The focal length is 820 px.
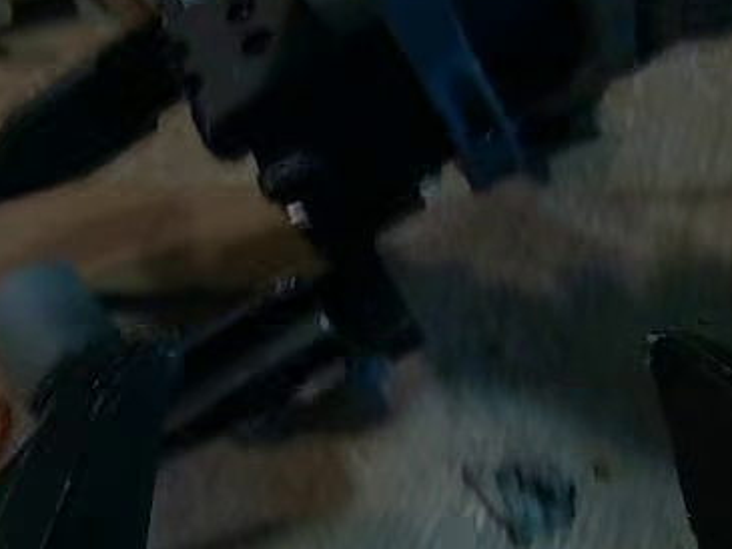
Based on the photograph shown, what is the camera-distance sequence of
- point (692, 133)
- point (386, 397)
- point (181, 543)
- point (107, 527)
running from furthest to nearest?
point (692, 133) → point (386, 397) → point (181, 543) → point (107, 527)

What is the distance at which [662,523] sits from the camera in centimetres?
20.6

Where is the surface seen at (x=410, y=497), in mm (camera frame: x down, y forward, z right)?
(55, 206, 11)

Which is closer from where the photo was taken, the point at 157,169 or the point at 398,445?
the point at 398,445

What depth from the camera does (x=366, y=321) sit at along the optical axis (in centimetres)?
16.5

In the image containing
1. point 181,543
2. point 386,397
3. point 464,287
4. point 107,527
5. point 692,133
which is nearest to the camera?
point 107,527

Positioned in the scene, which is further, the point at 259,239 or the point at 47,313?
the point at 259,239

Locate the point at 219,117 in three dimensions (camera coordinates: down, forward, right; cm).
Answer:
(-3.0, 15.5, -2.8)

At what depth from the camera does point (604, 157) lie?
0.281 meters

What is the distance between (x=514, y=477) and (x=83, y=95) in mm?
145

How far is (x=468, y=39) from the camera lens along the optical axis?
0.515 feet

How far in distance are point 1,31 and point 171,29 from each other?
0.543 feet

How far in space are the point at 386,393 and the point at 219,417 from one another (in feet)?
0.221

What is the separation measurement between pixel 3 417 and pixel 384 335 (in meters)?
0.112

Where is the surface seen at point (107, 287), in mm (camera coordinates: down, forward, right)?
(4, 232, -74)

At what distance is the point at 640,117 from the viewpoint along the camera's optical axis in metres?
0.294

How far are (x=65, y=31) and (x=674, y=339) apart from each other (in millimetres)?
269

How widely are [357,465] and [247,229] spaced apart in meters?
0.078

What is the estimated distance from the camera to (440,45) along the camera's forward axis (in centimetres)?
14.4

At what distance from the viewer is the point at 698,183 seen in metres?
0.277

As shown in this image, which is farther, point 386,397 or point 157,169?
point 157,169

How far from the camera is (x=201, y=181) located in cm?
25.8

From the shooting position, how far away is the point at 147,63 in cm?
19.9
